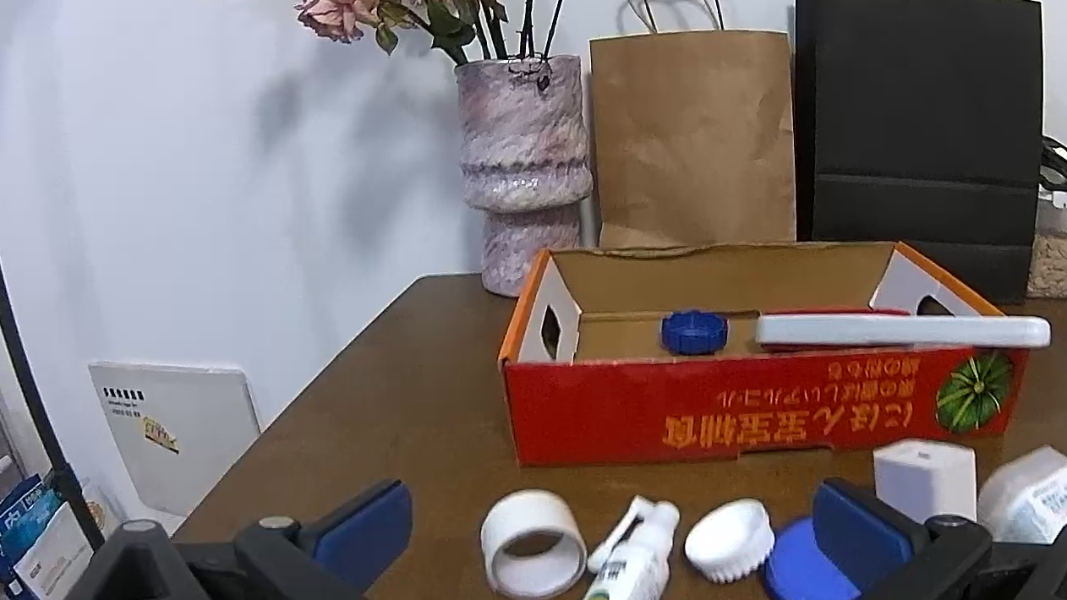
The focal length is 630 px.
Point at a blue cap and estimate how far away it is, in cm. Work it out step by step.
Location: (694, 331)
Edges: (659, 333), (728, 333)
Span in pixels = 728 − 659 = 69 px
Actual span ≈ 5.4 cm
Distance from the camera = focal length × actual span / span in pixels = 630 × 5.4 / 69 = 49.3 cm
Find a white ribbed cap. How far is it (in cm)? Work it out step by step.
Location: (730, 540)
Edges: (693, 567), (770, 516)
Span in pixels = √((770 − 693)² + (567 − 516)²) = 92 px
Actual span ≈ 4.1 cm
Distance from the camera = focal length × actual span / span in pixels = 630 × 4.1 / 92 = 28.1 cm
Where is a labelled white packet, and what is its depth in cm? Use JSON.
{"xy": [1058, 509], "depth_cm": 23.2}
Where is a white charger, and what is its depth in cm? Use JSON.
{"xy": [927, 479], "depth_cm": 24.5}
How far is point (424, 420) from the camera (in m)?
0.426
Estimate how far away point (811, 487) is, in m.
0.339
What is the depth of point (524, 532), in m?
0.256
